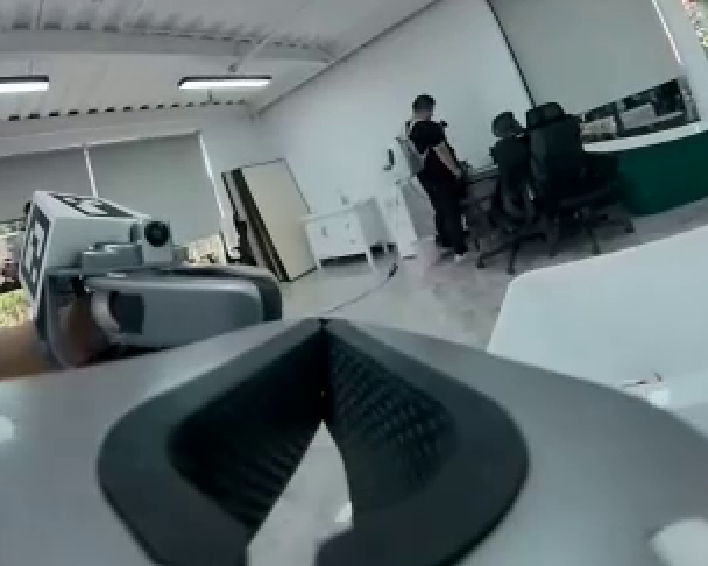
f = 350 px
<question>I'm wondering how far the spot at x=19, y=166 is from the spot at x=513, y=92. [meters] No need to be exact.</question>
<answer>5.8 m</answer>
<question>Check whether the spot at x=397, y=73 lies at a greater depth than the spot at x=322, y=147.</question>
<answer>nope</answer>
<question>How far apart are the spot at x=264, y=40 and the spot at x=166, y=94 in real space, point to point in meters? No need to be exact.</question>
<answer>1.8 m</answer>
